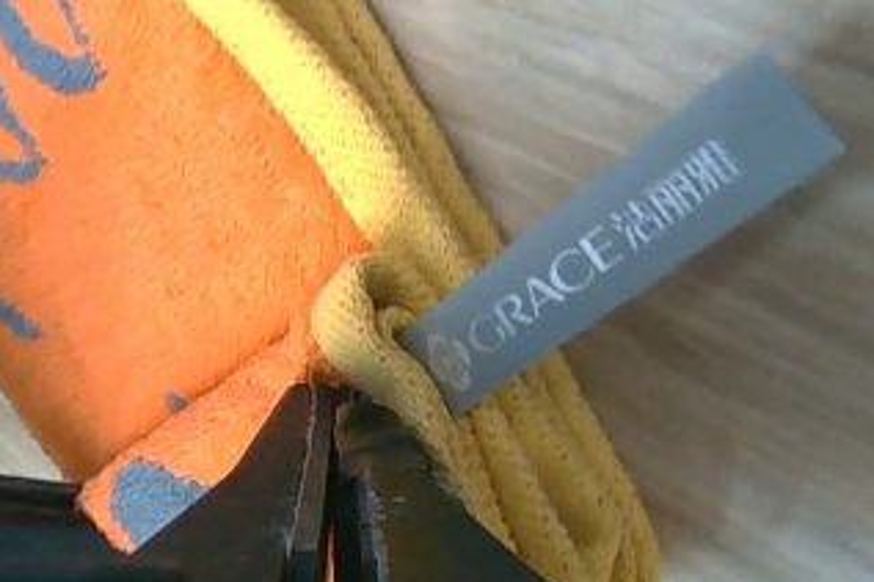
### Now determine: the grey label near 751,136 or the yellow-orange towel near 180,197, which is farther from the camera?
Looks like the yellow-orange towel.

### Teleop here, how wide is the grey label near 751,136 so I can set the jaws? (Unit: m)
The grey label near 751,136: about 0.012 meters.

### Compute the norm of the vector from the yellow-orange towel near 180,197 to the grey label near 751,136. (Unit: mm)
91 millimeters

